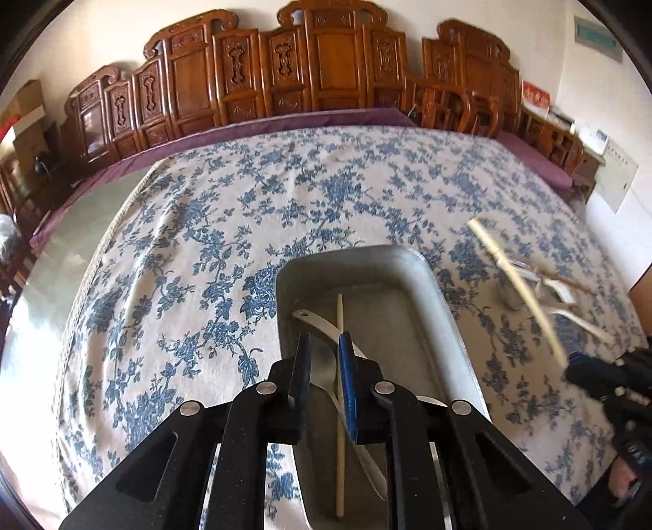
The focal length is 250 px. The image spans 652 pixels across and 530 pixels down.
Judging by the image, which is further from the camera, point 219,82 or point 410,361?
point 219,82

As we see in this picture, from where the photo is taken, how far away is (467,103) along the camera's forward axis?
548 millimetres

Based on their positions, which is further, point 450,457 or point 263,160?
point 263,160

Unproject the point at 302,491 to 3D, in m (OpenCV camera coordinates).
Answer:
(-0.013, 0.117, 0.100)

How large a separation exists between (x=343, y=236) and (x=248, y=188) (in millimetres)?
186

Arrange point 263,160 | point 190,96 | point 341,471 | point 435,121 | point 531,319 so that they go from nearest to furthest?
point 341,471 < point 531,319 < point 263,160 < point 435,121 < point 190,96

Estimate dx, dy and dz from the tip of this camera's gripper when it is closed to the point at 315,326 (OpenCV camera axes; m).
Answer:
(-0.008, 0.005, 0.072)

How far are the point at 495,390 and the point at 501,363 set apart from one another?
2.9cm

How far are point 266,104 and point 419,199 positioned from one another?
1013mm

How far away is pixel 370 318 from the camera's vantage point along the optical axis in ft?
0.732

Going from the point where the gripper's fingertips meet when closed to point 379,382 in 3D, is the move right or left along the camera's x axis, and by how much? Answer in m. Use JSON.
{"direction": "right", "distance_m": 0.019}

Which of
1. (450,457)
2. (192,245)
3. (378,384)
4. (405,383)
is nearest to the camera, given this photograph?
(450,457)

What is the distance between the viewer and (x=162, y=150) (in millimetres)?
867

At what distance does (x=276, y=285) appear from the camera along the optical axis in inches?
7.23

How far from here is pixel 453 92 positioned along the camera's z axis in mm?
596

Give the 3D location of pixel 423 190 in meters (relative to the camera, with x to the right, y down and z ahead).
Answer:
(0.153, -0.136, 0.355)

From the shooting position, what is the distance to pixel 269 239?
291 mm

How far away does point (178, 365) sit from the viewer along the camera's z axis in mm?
196

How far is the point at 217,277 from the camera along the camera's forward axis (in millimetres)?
259

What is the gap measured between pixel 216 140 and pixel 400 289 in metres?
0.971

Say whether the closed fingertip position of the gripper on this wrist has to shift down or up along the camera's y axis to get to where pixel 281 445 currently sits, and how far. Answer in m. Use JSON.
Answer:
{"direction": "down", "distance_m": 0.092}

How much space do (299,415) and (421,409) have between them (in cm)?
4.1

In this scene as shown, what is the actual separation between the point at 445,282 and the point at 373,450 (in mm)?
180

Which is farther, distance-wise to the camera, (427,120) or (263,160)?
(427,120)

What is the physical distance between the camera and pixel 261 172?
39.7cm

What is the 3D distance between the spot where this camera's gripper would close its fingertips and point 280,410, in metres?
0.059

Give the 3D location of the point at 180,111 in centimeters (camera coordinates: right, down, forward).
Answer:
(-72.1, -82.3, 88.3)
